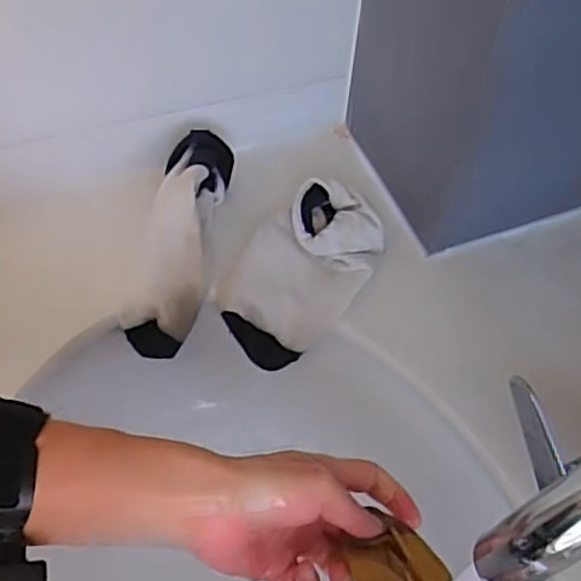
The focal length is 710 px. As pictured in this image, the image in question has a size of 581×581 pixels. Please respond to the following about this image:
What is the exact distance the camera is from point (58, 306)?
0.528m

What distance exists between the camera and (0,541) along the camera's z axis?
327 mm

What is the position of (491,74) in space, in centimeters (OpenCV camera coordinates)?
(17.6, -19.0, 61.3)

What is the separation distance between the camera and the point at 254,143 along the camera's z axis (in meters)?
0.617

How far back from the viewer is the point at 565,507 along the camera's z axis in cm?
22.7

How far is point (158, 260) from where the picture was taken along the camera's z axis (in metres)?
0.540

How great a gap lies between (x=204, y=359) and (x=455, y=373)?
7.68 inches

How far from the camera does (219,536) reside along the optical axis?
0.369 metres

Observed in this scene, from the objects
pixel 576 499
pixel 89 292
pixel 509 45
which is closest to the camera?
pixel 576 499

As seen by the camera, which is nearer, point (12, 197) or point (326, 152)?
point (12, 197)

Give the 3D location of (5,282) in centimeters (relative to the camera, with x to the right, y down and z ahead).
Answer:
(-21.8, -0.7, 54.7)

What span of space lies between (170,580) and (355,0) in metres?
0.455

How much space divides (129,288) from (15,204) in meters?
0.132

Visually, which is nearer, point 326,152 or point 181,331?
point 181,331

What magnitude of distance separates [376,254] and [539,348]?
5.76 inches

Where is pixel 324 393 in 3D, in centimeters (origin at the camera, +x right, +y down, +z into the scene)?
(2.7, 8.3, 57.5)

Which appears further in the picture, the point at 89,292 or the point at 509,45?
the point at 509,45

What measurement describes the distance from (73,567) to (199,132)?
330mm

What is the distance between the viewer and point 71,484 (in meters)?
0.336

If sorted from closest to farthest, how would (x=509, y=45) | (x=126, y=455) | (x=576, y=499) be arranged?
(x=576, y=499)
(x=126, y=455)
(x=509, y=45)

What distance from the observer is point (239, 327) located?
0.552 meters

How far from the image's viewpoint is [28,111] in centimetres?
53.5

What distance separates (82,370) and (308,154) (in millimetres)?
270
